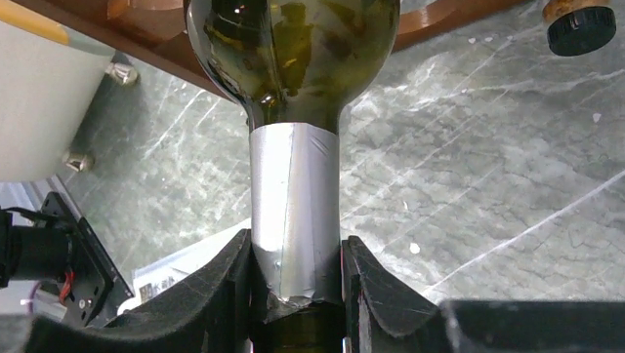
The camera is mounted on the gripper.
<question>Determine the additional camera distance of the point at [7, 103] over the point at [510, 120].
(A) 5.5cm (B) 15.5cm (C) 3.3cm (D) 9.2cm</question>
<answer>(B)</answer>
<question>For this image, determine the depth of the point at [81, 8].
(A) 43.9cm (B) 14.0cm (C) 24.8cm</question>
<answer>(C)</answer>
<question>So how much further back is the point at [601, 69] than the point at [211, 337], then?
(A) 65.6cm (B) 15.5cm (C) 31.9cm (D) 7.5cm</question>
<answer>(B)</answer>
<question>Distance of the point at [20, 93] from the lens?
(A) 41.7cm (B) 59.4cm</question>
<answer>(A)</answer>
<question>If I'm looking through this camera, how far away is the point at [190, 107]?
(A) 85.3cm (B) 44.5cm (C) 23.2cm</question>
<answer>(B)</answer>
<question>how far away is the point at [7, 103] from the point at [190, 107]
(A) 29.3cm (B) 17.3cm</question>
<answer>(B)</answer>
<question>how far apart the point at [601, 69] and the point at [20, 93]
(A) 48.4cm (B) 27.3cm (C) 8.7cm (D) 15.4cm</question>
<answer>(A)</answer>
